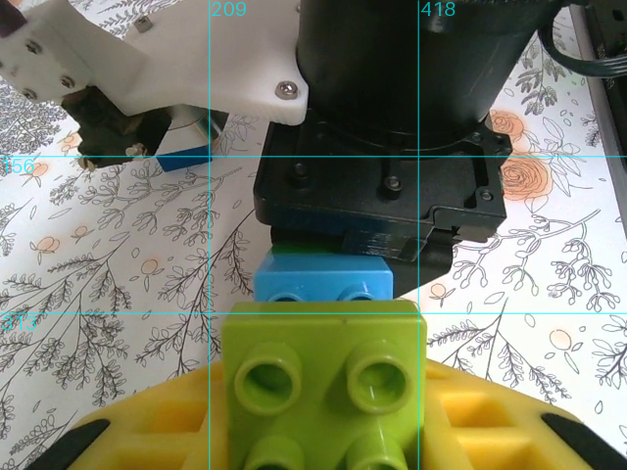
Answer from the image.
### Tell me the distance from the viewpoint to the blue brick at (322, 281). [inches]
about 3.5 in

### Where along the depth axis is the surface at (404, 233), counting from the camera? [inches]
about 3.6 in

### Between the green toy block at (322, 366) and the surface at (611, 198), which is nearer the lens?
the green toy block at (322, 366)

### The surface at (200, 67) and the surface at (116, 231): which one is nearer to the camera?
the surface at (200, 67)

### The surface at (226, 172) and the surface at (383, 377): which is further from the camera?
the surface at (226, 172)

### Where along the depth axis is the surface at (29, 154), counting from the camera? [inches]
about 10.4 in

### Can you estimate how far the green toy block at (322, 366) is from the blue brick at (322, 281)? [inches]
about 1.0 in

